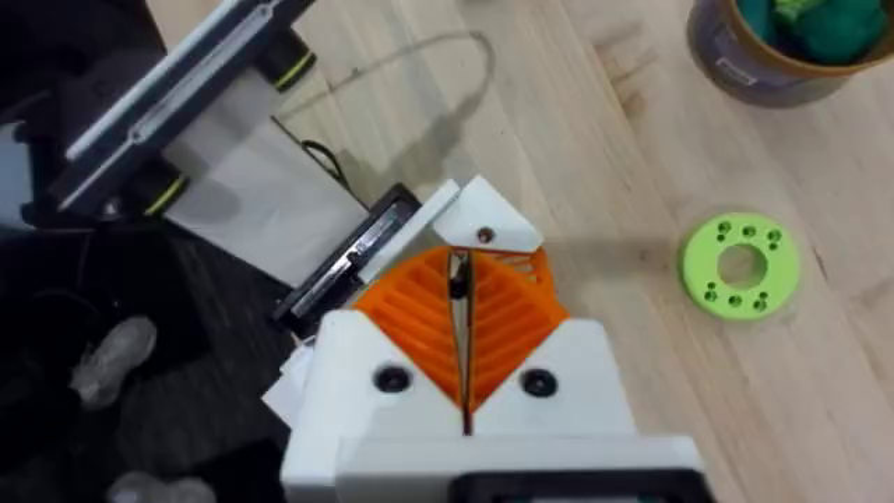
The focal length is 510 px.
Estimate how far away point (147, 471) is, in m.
1.489
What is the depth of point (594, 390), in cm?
11.6
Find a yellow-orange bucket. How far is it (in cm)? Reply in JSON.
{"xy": [782, 63], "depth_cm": 33.7}
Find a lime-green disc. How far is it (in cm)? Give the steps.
Pixel: (741, 266)
Endpoints: (739, 213), (739, 319)
Span in the image = 319 - 213 = 106 px
Actual span ≈ 8.6 cm
Distance from the camera = focal length * actual span / span in the image = 510 * 8.6 / 106 = 41.4 cm
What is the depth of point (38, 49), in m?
1.414
